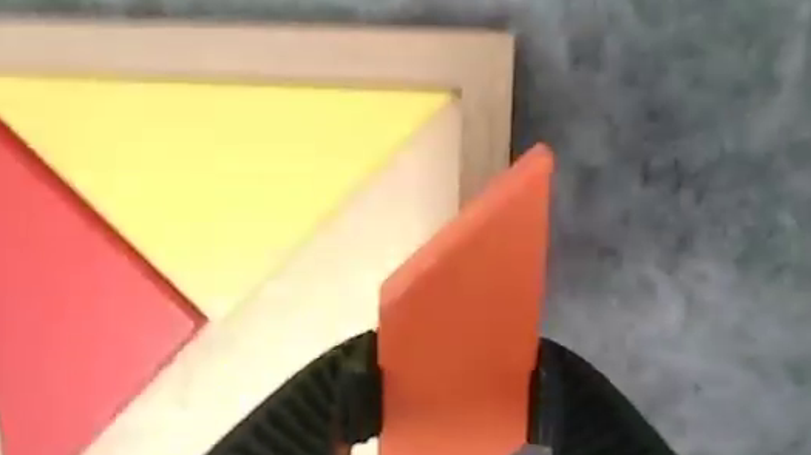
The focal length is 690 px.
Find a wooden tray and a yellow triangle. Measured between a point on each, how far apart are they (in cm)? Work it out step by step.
Wooden tray: at (487, 79), depth ≈ 13.3 cm
Yellow triangle: at (215, 162), depth ≈ 14.1 cm
Gap across the image ≈ 5.7 cm
Depth gap = 14.1 − 13.3 = 0.8 cm
Distance = √(gap across the image² + depth gap²) = √(5.7² + 0.8²) = 5.8 cm
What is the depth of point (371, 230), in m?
0.144
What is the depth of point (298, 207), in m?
0.142
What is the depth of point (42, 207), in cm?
14.4
